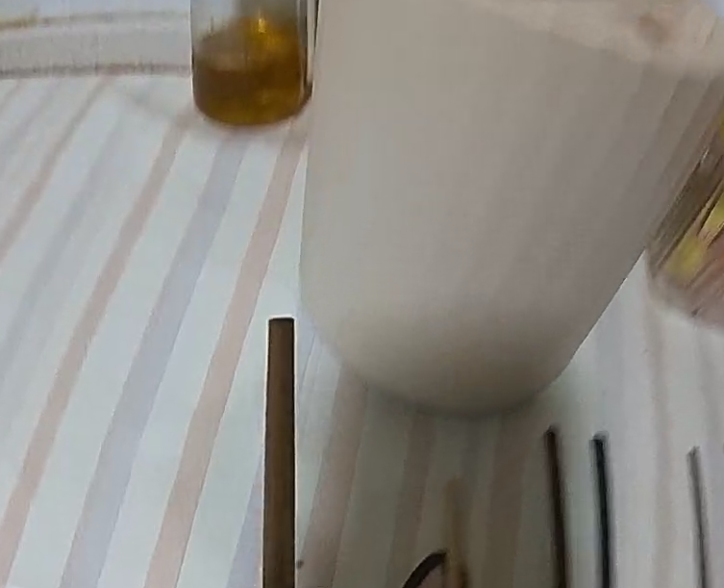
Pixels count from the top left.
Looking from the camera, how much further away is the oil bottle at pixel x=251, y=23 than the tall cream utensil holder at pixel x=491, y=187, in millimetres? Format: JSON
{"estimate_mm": 145}

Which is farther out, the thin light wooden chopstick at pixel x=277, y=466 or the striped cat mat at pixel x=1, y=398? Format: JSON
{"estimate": "striped cat mat"}

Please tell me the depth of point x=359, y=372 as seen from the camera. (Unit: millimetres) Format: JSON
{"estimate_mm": 283}

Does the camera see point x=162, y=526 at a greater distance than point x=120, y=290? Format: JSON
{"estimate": false}

